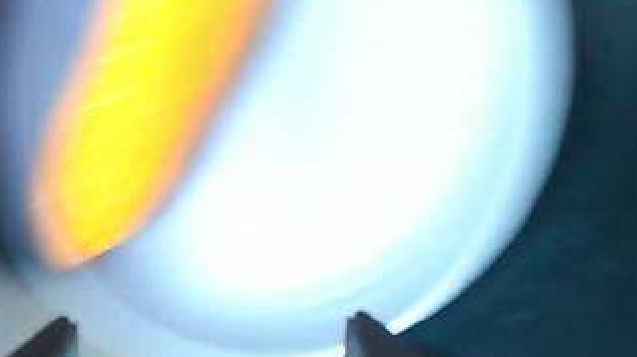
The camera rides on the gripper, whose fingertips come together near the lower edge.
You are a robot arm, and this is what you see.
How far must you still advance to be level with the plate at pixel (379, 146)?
16.2 centimetres.
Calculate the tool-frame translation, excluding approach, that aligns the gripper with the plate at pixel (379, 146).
5.5 centimetres right; 3.7 centimetres down.
